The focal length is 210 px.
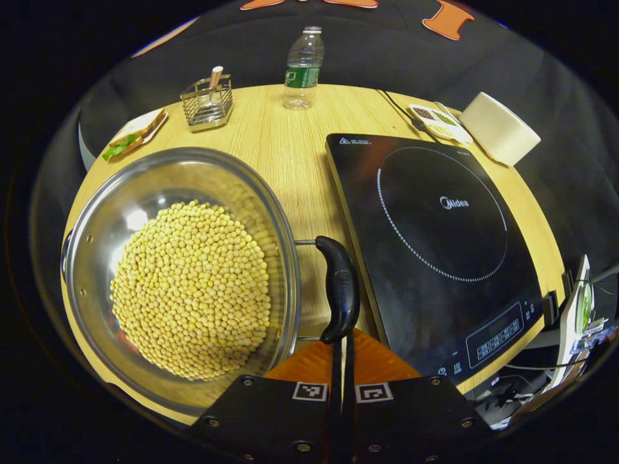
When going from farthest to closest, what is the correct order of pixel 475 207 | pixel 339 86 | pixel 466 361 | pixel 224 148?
pixel 339 86
pixel 224 148
pixel 475 207
pixel 466 361

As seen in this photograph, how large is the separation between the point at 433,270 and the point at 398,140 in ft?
0.617

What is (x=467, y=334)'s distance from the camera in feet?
0.384

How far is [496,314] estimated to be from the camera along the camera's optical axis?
0.398ft

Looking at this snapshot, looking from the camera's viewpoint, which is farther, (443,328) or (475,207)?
(475,207)

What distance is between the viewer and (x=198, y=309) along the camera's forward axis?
160mm

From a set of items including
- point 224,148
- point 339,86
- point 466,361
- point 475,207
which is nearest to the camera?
point 466,361

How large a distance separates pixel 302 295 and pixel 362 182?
0.444ft

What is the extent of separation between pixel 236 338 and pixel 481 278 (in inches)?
9.40

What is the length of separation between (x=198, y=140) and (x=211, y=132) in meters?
0.028

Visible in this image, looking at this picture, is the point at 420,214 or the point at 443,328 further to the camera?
the point at 420,214

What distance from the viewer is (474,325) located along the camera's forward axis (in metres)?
0.120

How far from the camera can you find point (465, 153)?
0.226 m

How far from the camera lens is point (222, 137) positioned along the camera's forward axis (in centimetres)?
28.5

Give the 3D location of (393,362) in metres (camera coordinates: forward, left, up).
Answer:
(0.076, -0.039, -0.075)

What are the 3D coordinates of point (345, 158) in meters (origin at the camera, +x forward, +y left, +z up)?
(0.199, -0.036, 0.088)

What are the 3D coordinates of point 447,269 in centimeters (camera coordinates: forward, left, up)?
(14.6, -11.9, -3.8)

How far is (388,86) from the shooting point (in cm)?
42.6

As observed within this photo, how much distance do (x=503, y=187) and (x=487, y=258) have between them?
0.297 m

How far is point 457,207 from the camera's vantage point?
0.176 m

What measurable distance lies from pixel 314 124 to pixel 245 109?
0.157m

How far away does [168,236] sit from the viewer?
18.5 cm

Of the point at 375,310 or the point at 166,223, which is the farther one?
the point at 166,223
